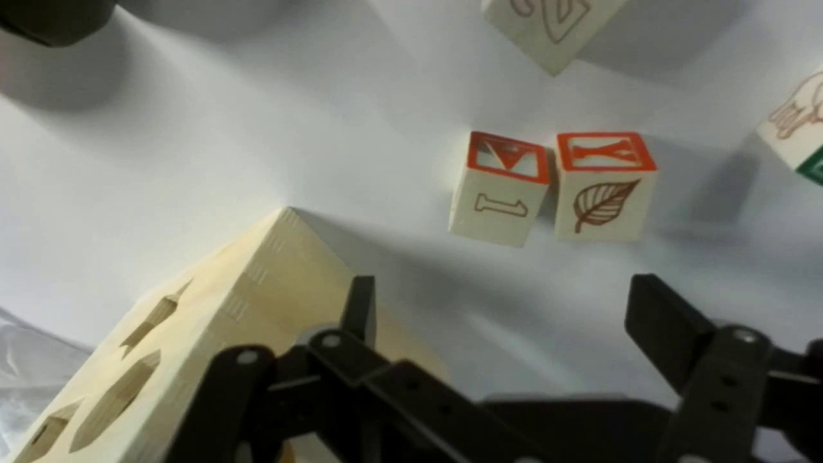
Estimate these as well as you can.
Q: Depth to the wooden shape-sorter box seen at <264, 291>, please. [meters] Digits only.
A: 0.189
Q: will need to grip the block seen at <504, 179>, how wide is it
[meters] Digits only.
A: 0.030
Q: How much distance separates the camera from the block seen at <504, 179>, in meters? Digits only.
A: 0.163
